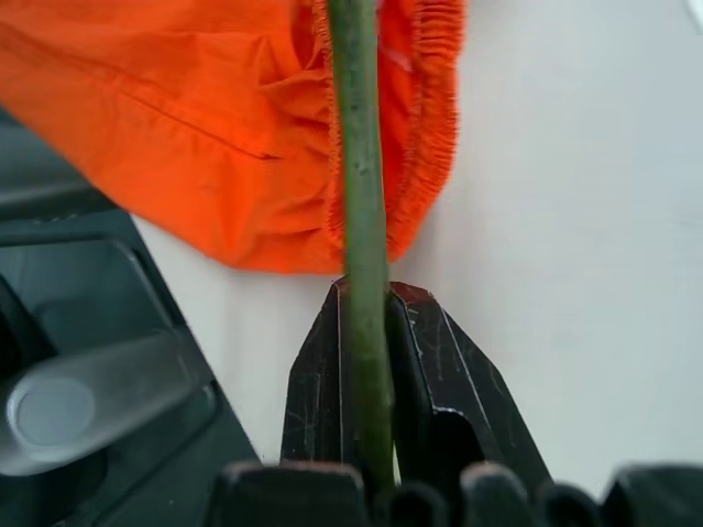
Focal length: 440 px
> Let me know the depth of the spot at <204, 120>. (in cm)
21.1 cm
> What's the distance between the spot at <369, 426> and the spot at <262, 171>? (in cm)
17.8 cm
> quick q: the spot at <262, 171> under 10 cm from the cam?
no
